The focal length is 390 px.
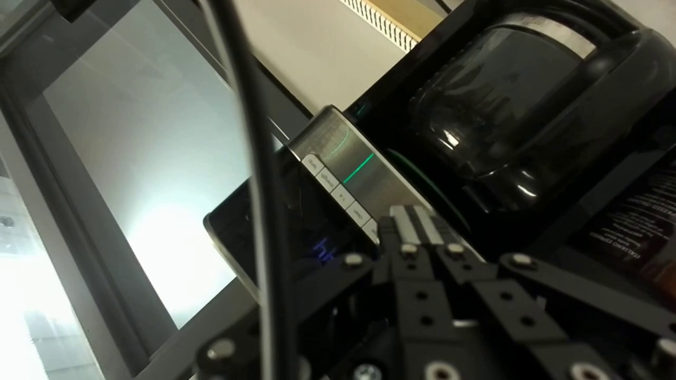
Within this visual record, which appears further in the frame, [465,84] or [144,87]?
[144,87]

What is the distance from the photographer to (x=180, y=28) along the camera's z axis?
78.9cm

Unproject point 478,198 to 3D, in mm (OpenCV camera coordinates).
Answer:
(86, 4, 240)

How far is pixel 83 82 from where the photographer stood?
1.040 m

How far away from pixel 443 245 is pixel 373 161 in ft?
0.457

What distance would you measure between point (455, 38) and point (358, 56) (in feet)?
1.214

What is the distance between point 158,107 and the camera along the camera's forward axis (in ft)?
3.061

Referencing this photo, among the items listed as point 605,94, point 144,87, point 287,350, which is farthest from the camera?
point 144,87

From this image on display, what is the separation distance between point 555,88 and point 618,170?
0.277 feet

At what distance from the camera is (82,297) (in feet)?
2.280

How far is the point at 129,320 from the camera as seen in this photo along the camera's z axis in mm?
697

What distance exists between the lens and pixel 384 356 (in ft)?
0.284

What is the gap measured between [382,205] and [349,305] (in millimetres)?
149

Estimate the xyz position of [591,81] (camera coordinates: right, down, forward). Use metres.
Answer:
(0.145, -0.063, 0.223)

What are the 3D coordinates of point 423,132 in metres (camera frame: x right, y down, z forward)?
(0.066, -0.046, 0.303)

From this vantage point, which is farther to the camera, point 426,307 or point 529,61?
point 529,61

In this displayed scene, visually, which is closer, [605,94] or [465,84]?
[605,94]

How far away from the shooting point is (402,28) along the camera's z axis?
60.6 cm

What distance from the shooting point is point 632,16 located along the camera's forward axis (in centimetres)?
25.7

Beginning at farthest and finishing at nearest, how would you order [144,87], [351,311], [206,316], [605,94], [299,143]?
[144,87]
[206,316]
[299,143]
[605,94]
[351,311]

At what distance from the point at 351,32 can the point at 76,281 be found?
2.219ft

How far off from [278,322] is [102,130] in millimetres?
1084

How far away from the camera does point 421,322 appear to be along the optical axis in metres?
0.088
